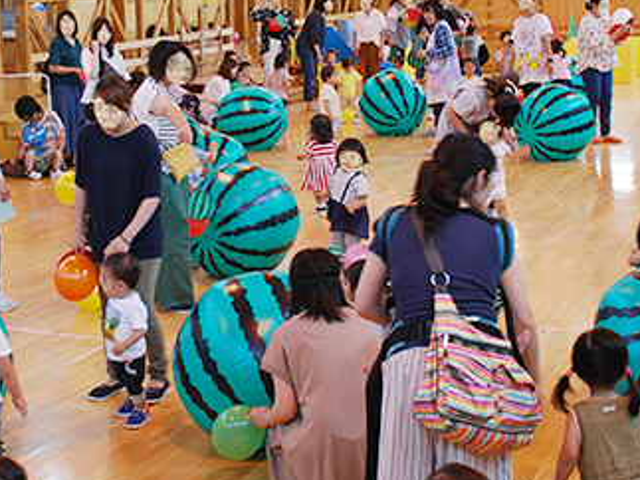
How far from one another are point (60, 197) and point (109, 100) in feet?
17.2

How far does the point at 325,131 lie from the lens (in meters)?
10.2

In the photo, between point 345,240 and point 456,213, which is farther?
point 345,240

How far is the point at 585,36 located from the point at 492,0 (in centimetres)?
1282

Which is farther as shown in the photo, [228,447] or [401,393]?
[228,447]

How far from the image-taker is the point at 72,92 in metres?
14.1

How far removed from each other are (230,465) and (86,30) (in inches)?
574

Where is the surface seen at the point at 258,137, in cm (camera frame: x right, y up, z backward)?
(-70, 116, -1536)

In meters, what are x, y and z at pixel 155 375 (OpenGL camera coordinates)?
(-0.84, -0.69, -6.89)

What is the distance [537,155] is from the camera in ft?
47.0

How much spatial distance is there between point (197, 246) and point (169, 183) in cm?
127

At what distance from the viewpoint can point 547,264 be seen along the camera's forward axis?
31.5 feet

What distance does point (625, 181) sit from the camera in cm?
1306

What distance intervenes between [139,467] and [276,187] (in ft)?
11.0

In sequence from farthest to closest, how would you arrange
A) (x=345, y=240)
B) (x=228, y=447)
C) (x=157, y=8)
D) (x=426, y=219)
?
(x=157, y=8) > (x=345, y=240) > (x=228, y=447) > (x=426, y=219)

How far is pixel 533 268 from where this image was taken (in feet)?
31.1

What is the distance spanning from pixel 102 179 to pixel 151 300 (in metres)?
0.70

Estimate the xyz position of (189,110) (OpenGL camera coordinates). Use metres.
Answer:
(-1.34, 1.33, -13.70)

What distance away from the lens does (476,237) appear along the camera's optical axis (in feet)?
13.6

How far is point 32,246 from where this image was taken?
10806 millimetres

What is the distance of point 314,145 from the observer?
405 inches

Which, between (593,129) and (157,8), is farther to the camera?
(157,8)

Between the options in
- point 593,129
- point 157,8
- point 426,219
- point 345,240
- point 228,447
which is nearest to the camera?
point 426,219
